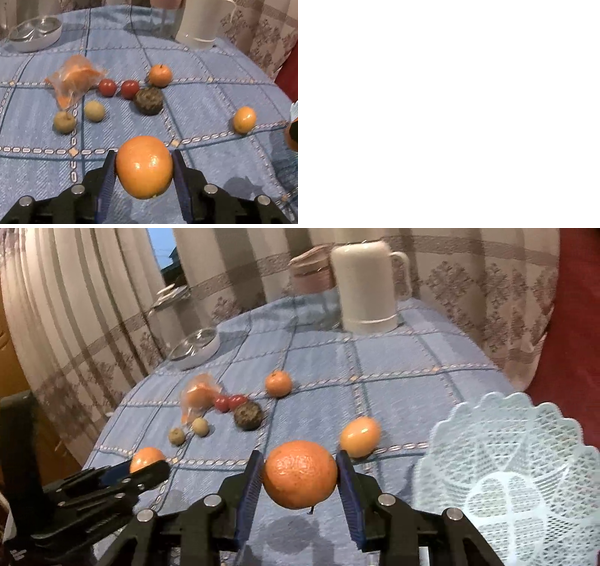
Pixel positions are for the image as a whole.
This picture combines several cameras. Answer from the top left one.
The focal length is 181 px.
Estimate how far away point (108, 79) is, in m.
0.274
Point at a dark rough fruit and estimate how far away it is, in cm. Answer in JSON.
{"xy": [149, 100], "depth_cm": 25.5}
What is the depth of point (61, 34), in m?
0.422
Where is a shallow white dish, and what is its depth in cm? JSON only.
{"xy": [36, 32], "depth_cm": 37.0}
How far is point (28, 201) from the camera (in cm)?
6.1
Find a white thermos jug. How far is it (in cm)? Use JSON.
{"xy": [205, 6], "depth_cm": 38.5}
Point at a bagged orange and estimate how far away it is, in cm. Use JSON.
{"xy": [75, 78], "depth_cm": 24.9}
